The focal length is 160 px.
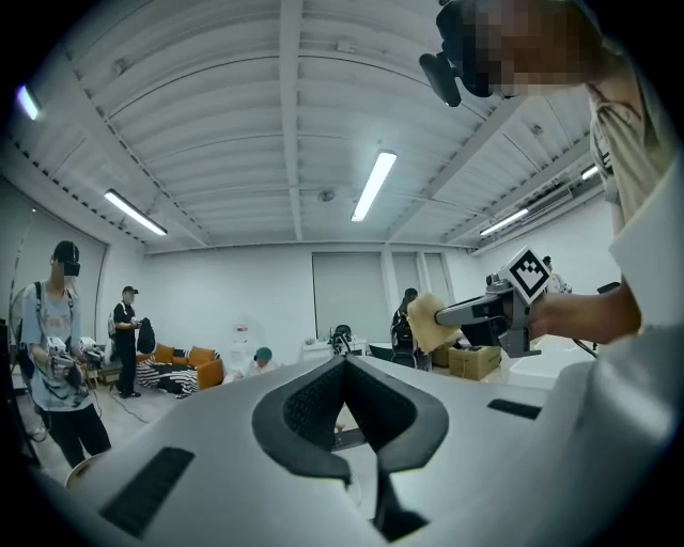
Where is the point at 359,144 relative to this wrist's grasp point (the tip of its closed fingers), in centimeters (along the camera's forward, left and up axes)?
(131.3, -17.5, 143.3)

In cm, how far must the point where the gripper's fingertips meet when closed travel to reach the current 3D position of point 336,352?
246.7

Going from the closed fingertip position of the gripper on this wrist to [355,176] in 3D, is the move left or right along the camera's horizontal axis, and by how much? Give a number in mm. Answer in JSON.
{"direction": "right", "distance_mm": 161}

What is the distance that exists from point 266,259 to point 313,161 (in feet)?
6.853

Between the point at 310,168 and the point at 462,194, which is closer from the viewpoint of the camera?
the point at 310,168

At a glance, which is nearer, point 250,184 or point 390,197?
point 250,184

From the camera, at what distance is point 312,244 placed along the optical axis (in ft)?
10.878

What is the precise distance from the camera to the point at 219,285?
8.800ft

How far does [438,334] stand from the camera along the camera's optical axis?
247 mm

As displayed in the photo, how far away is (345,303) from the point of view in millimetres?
3243

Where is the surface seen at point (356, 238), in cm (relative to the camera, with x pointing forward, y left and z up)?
(331.3, -29.7, 76.2)

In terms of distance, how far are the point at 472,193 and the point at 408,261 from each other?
206.6 cm

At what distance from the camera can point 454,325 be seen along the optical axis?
0.228m

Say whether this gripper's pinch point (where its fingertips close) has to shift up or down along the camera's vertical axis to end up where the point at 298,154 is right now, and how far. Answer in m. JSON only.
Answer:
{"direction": "up", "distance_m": 1.360}

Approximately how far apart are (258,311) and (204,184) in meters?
2.216

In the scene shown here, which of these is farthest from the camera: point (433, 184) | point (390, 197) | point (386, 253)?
point (386, 253)

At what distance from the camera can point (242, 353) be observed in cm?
220.3

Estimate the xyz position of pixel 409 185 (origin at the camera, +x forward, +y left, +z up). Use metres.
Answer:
(2.067, -0.983, 1.309)

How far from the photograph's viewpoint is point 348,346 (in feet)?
7.501

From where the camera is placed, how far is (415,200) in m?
2.401

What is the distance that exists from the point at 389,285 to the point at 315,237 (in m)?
1.835

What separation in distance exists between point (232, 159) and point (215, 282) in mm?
2336

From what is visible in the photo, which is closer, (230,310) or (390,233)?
(230,310)

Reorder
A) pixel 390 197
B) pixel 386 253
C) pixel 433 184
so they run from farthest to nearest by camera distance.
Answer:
1. pixel 386 253
2. pixel 390 197
3. pixel 433 184

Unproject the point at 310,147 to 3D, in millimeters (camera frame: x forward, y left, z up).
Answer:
(1413, 332, 1334)

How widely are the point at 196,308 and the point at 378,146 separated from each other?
3.953 metres

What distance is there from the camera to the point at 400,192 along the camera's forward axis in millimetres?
1924
